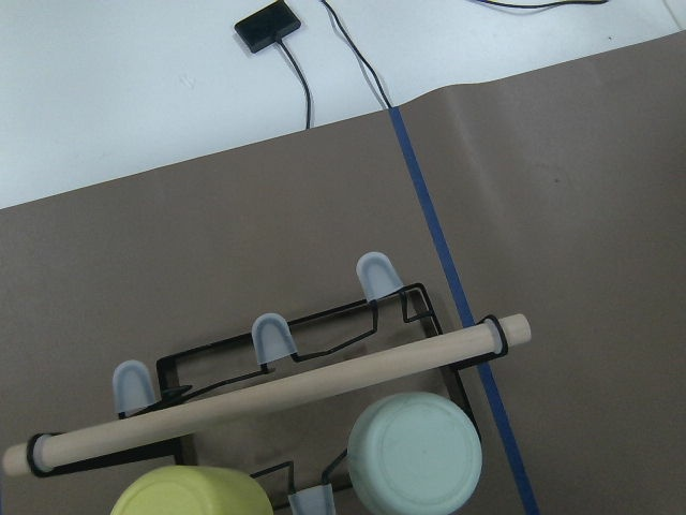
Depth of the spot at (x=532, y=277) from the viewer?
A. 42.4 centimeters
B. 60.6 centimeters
A.
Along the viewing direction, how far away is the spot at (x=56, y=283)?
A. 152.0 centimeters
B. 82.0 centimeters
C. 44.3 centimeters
C.
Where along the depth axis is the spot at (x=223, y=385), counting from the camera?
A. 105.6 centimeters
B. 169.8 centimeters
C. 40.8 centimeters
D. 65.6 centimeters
C.
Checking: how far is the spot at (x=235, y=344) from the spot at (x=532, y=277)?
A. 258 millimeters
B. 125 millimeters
A.
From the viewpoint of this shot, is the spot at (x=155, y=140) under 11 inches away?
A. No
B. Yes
A.
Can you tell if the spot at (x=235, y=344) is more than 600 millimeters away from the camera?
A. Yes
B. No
B.
